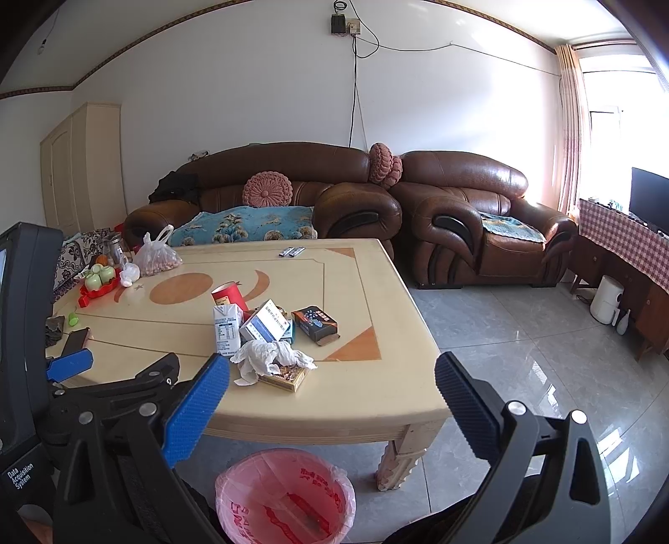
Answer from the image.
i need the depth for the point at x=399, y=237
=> ~163.3 centimeters
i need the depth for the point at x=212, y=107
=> ~176.3 centimeters
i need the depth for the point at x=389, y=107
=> ~180.4 centimeters
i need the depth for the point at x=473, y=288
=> ~159.4 centimeters
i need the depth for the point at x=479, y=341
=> ~111.8 centimeters
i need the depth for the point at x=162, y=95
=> ~164.5 centimeters
